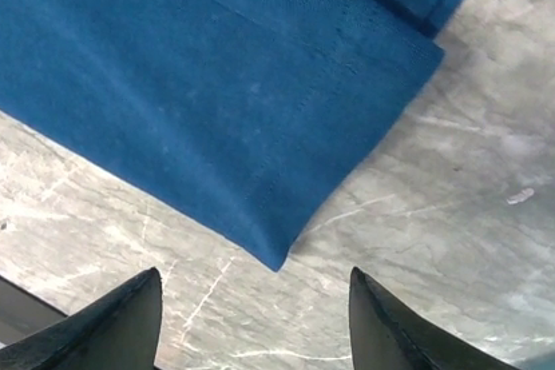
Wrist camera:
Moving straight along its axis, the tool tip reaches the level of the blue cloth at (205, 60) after 61 mm.
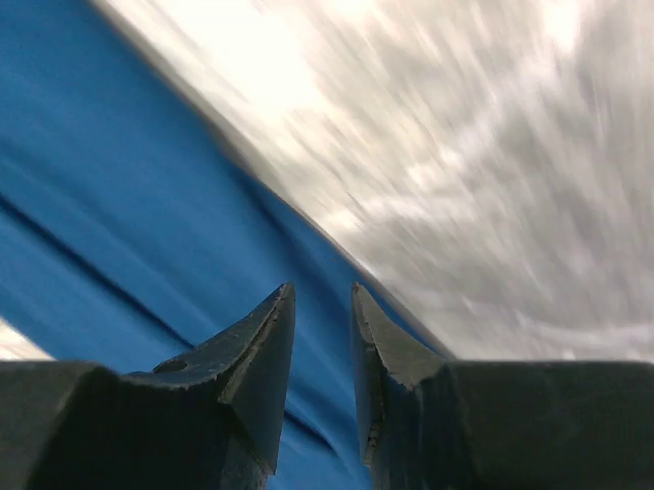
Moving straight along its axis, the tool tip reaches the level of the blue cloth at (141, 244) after 49 mm.
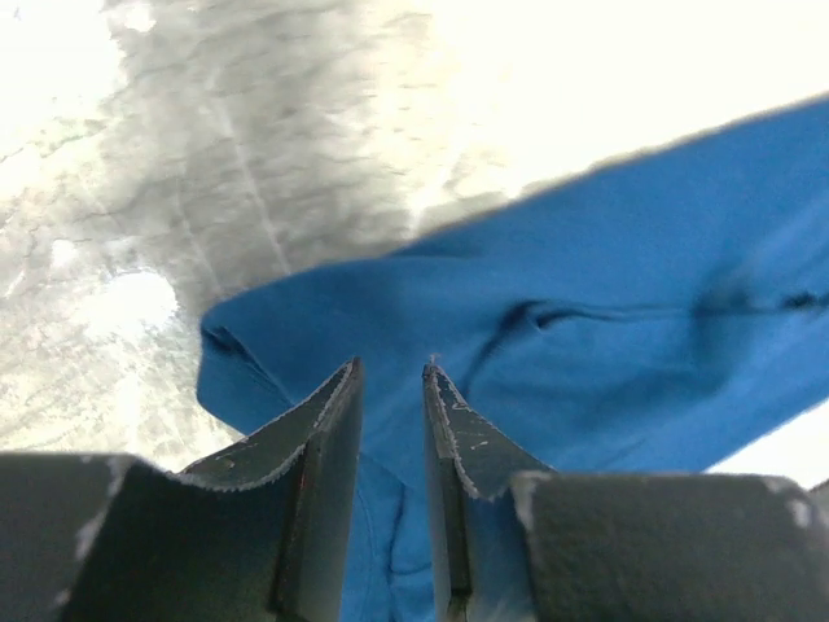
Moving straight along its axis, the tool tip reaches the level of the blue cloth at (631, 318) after 55 mm.
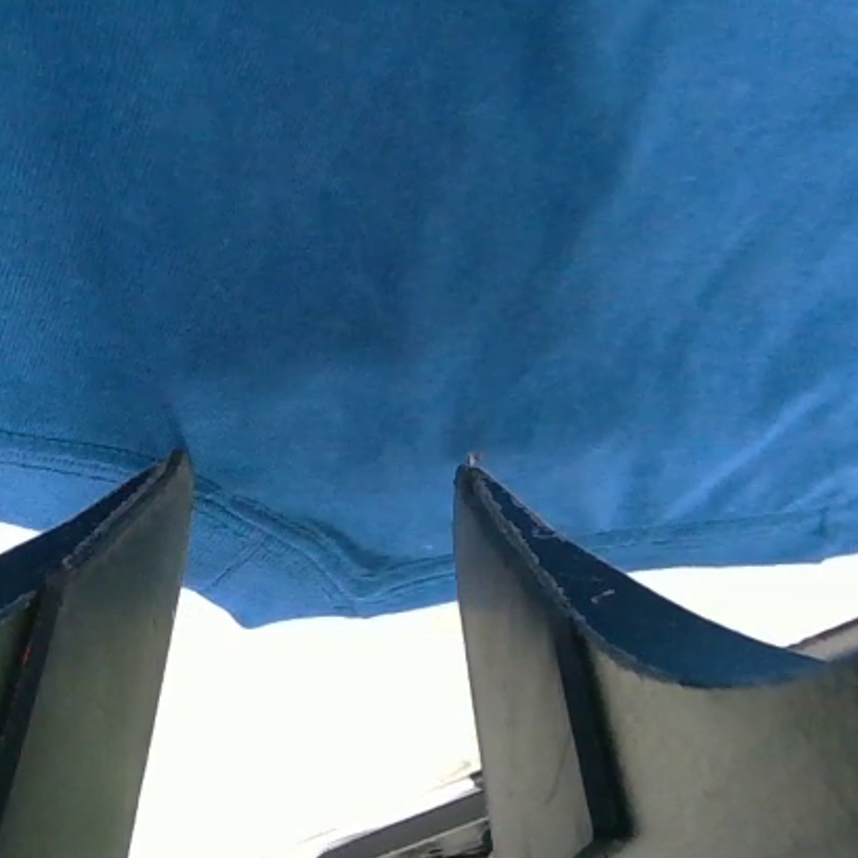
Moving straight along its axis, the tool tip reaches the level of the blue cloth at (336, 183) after 19 mm.
